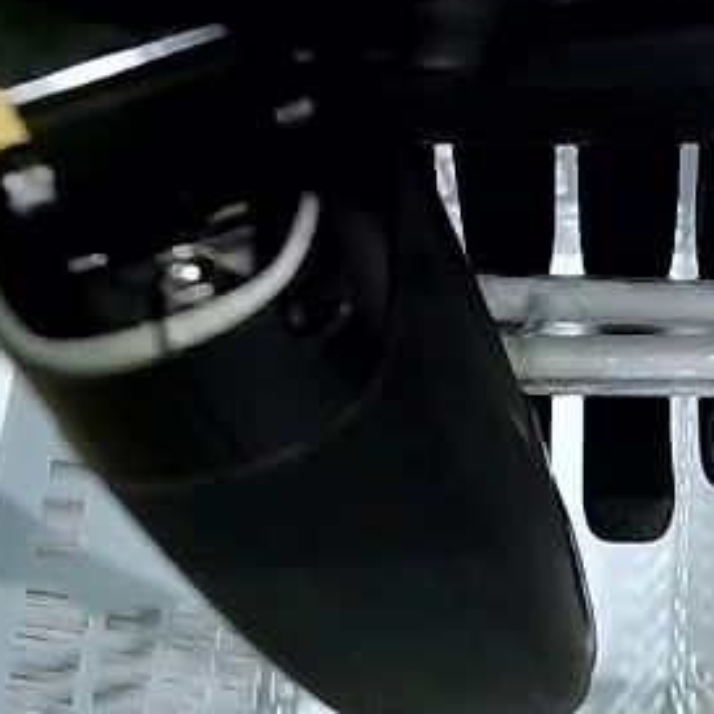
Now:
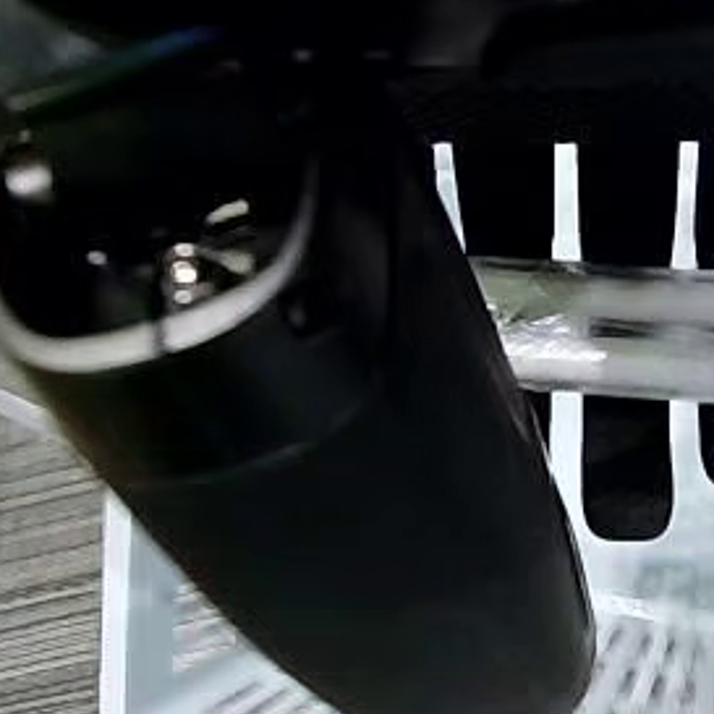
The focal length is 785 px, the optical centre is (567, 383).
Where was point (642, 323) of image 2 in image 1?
moved
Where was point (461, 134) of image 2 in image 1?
on the gripper
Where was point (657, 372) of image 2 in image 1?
moved
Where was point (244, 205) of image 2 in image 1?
on the gripper
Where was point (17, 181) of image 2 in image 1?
on the gripper
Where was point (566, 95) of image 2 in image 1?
on the gripper
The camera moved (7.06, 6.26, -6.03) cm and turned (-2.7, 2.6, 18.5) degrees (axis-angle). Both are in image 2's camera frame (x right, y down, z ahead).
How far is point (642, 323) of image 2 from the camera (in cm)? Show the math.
In image 1: it moved, so can't triangulate
Estimated depth: about 10.0 cm
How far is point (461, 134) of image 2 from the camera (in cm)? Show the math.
In image 1: it moves with the camera, so can't triangulate
Estimated depth: about 7.3 cm
